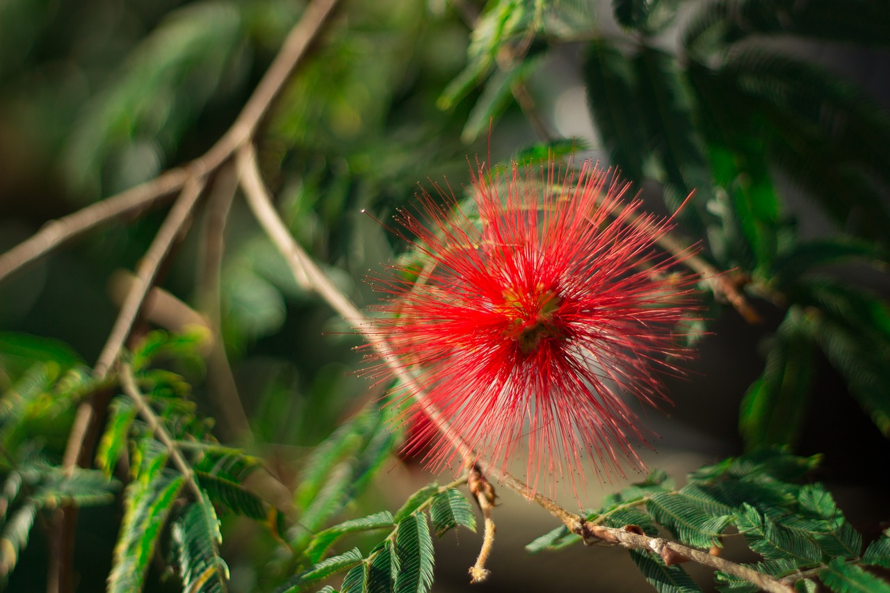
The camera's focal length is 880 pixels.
Question: how far away is the fern-like leaf at (345, 529) from the camera in this shot
A: 16.5 centimeters
B: 27.9 centimeters
Answer: A

Question: From the viewpoint of this shot, is the dark green leaf at (672, 131) under 13 centimeters away?
A: Yes
B: No
Answer: B

Question: For this image, determine the depth of the spot at pixel (548, 295).
A: 30.8 centimeters
B: 54.7 centimeters
C: 17.3 centimeters
D: 97.3 centimeters
Answer: C

Question: Between the fern-like leaf at (345, 529) and the dark green leaf at (672, 131), what's the distance?
A: 10.3 centimeters
B: 4.7 centimeters
C: 22.6 centimeters
Answer: A

Question: How far away does the red flower stamen sit from the point where this was shot?
A: 30.0 centimeters
B: 17.1 centimeters
Answer: B

